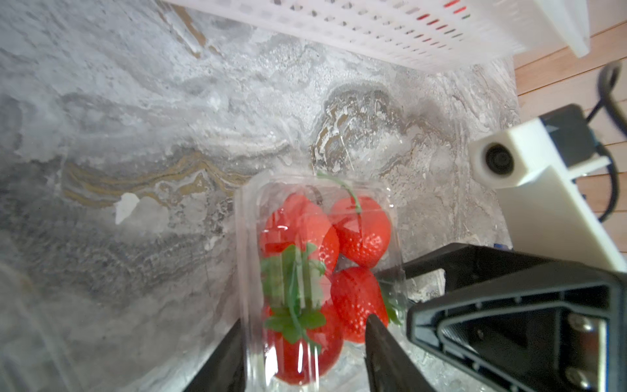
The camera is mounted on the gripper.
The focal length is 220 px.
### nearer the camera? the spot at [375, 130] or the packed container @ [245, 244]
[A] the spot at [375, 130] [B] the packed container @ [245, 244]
[B] the packed container @ [245, 244]

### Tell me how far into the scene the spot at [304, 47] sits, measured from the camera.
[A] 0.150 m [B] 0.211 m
[A] 0.150 m

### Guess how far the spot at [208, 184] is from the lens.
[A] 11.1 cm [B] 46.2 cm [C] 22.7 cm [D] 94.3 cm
[A] 11.1 cm

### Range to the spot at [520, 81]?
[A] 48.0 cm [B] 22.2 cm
[A] 48.0 cm

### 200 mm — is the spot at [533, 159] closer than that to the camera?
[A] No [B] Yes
[B] Yes

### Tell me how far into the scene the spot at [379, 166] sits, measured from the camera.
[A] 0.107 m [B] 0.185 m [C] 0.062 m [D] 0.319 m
[B] 0.185 m

